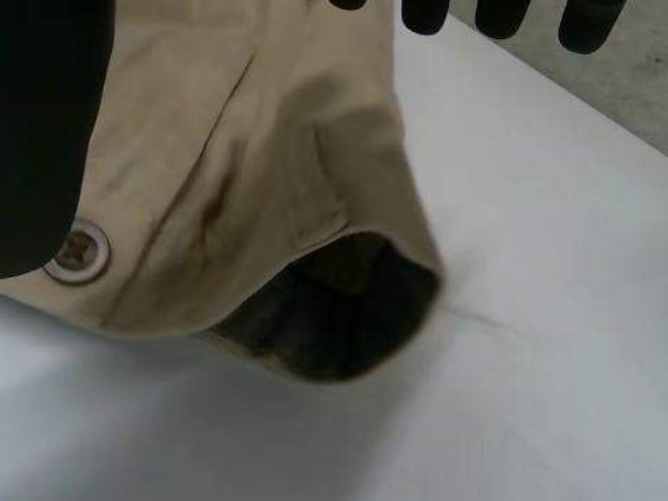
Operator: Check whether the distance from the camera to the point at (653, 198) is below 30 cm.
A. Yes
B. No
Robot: B. No
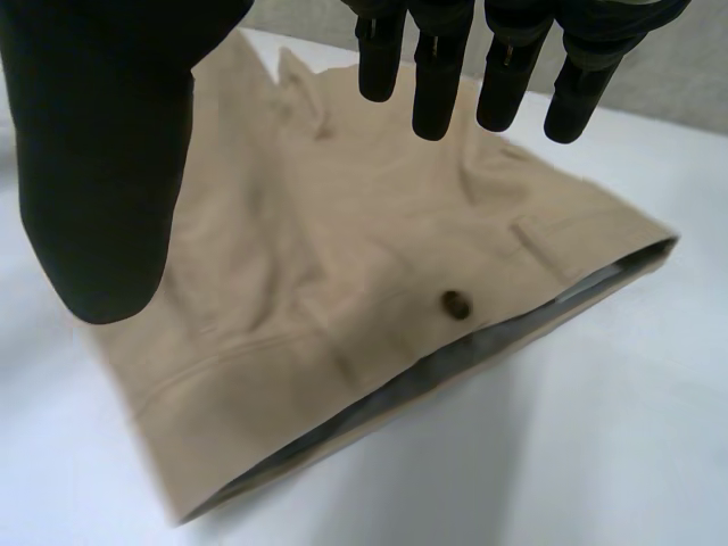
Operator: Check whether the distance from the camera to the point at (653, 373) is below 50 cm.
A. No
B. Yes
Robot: B. Yes
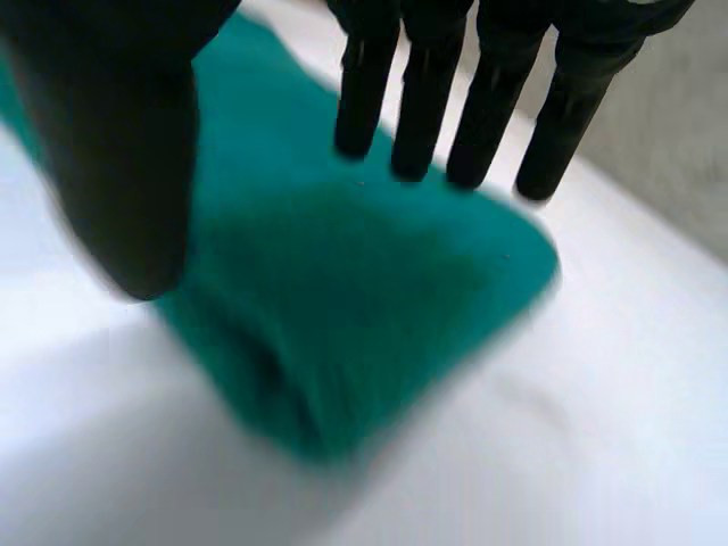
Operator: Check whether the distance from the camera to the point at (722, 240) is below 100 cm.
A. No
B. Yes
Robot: B. Yes
